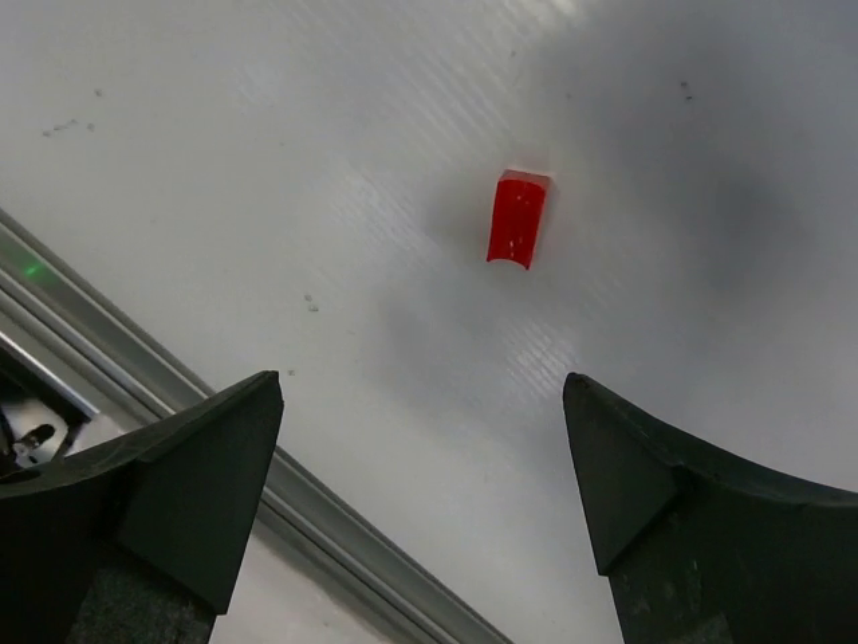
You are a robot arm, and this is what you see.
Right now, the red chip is 3 inches from the gripper tips.
